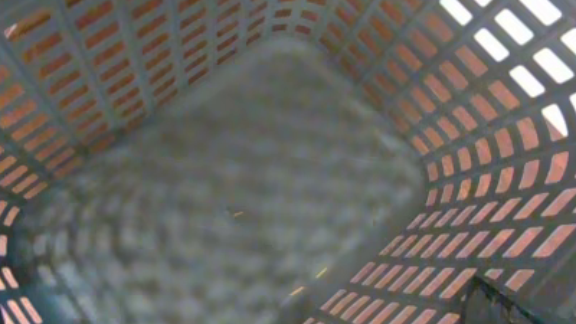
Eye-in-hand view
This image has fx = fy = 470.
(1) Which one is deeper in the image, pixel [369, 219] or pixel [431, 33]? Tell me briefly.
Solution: Pixel [369, 219] is the farther one.
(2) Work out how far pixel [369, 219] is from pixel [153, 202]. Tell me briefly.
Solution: My estimate is 20.6 cm.
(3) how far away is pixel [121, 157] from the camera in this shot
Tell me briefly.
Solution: Close to 42.8 cm.
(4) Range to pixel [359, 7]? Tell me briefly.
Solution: The depth is 40.4 cm.
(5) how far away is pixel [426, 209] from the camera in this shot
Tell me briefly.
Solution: Pixel [426, 209] sits about 45.0 cm away.
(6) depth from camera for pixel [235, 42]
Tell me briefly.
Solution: Close to 43.4 cm.
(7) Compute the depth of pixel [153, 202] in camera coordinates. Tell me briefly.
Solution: Looks like 42.7 cm.
